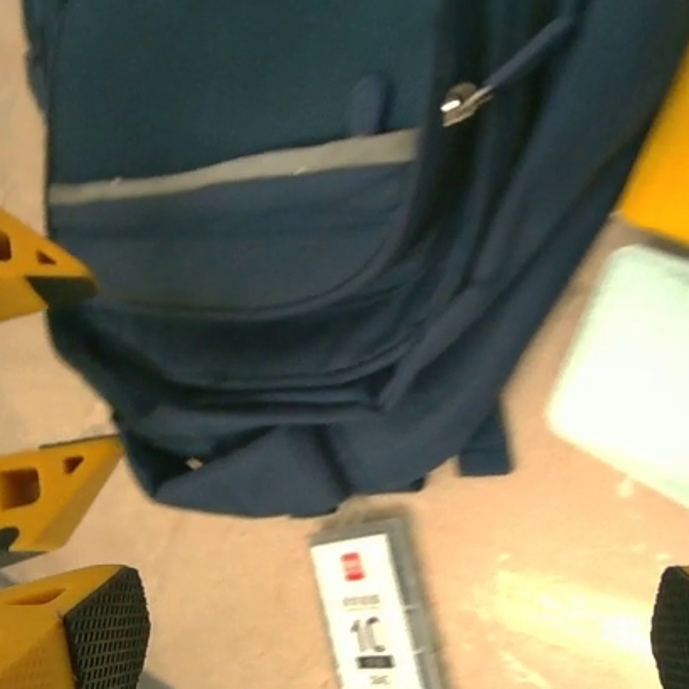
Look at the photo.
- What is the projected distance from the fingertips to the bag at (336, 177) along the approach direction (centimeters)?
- approx. 15.4 cm
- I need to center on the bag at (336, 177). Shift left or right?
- left
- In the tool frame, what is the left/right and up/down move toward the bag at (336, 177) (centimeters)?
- left: 2.2 cm / up: 2.8 cm
